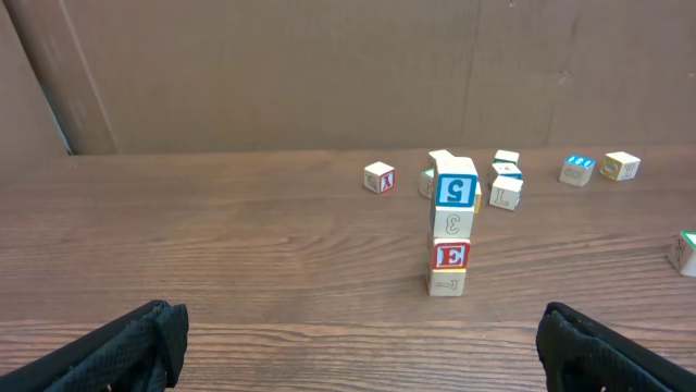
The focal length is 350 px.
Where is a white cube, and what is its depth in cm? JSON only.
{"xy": [506, 157], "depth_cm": 49.7}
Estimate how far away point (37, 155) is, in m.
0.624
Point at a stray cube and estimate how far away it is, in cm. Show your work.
Position in the image: (579, 167)
Opposite edges: (572, 184), (581, 157)
Apparent size = sqrt((581 - 572)^2 + (184 - 157)^2) = 28 px
Actual size: about 3.8 cm
Distance = focal length * actual size / apparent size = 350 * 3.8 / 28 = 47.5 cm
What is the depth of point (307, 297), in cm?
32.5
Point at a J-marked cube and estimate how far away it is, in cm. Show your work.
Position in the image: (377, 172)
Opposite edges: (379, 162), (379, 193)
Apparent size = 193 - 162 = 31 px
Actual size: about 4.1 cm
Distance = focal length * actual size / apparent size = 350 * 4.1 / 31 = 46.3 cm
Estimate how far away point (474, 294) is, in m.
0.321
